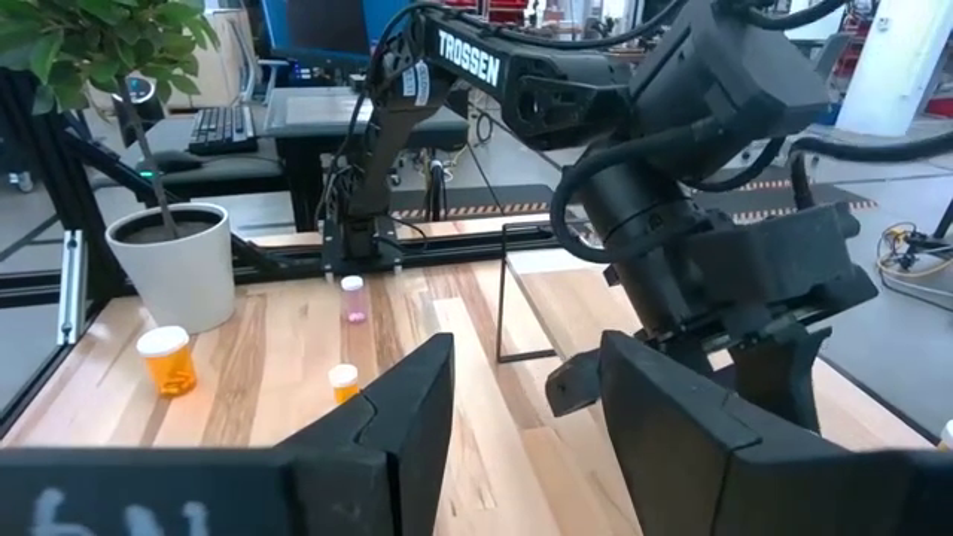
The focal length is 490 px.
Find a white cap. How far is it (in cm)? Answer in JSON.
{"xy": [164, 340], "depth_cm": 50.6}
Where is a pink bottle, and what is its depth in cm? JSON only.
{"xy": [352, 283], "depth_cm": 63.5}
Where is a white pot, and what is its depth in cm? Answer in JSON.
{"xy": [176, 268], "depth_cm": 56.7}
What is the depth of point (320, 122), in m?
1.032
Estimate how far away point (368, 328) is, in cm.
64.7
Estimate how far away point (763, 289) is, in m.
0.204
